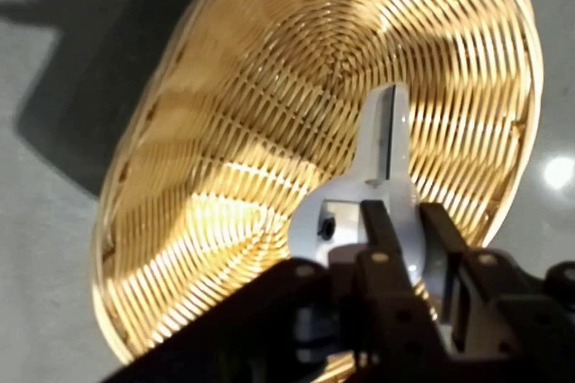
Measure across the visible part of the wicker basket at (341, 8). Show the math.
True size: about 17.6 cm
Edge pixels: (109, 171), (535, 31)
Size in pixels = sqrt((535 - 109)^2 + (171 - 31)^2) = 448 px
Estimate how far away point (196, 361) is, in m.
0.091
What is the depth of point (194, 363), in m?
0.090
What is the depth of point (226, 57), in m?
0.223
